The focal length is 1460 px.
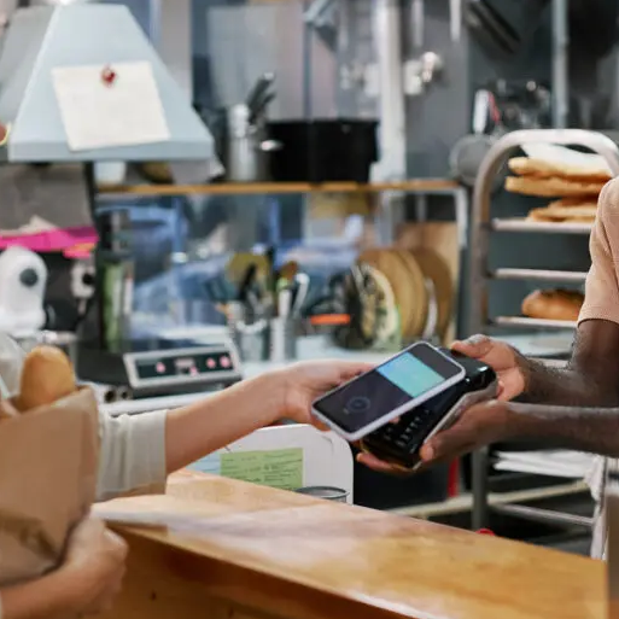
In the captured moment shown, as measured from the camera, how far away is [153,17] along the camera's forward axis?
4.44 meters

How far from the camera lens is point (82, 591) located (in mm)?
1211

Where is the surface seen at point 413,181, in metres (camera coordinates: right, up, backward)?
(0.33, 0.41, -4.66)

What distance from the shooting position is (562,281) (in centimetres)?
430

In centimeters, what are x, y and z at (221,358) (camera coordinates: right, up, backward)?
(-24, -13, -389)

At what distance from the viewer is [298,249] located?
4.73m

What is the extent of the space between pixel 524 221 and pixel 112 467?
247cm

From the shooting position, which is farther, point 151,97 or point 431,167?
point 431,167

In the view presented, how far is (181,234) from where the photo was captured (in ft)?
14.8

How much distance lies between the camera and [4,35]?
158 inches

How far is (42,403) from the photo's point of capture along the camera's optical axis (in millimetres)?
1278

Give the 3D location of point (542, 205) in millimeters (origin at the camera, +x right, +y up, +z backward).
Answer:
(770, 343, -4801)

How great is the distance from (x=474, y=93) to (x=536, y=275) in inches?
41.0

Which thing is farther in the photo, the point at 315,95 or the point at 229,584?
the point at 315,95

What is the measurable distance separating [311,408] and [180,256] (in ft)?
9.21

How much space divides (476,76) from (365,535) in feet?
11.1

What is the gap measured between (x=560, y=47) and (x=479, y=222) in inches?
36.3

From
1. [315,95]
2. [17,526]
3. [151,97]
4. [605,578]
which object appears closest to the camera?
[17,526]

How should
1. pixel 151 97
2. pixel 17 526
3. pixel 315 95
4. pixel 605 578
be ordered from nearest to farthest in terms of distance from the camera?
pixel 17 526, pixel 605 578, pixel 151 97, pixel 315 95

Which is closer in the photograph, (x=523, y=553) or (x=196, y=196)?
(x=523, y=553)

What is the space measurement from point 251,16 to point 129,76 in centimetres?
86

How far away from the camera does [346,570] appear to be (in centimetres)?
143

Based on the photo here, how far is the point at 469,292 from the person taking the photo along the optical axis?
4.57 m
